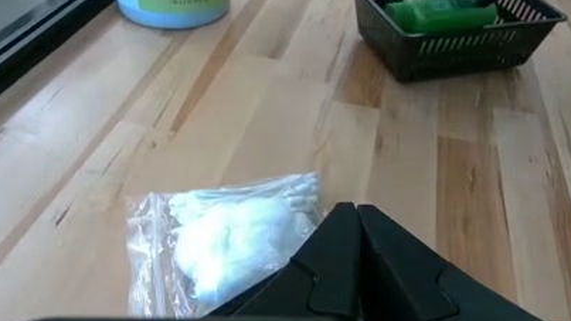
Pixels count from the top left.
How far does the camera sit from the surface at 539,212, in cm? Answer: 27.8 centimetres
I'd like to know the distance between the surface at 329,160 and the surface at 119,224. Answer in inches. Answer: 5.3 inches
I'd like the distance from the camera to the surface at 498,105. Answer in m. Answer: 0.359 metres
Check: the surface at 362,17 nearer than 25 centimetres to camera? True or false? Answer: false
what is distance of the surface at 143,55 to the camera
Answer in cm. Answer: 39.5 centimetres
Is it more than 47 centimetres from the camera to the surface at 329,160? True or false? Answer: false
